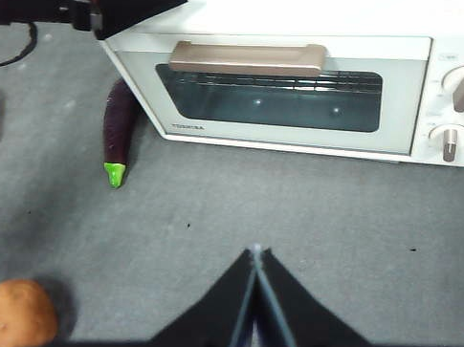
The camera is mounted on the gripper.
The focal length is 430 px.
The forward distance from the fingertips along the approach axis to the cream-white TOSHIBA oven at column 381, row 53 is 0.256 m.
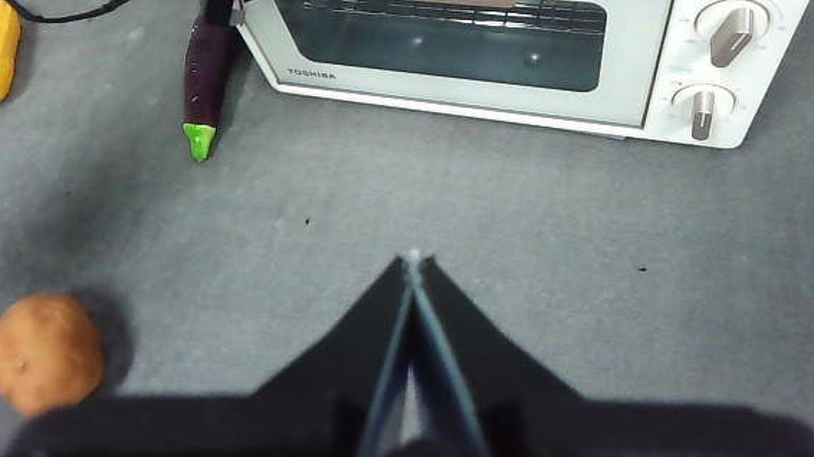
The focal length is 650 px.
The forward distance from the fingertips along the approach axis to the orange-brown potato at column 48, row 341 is 0.244 m.
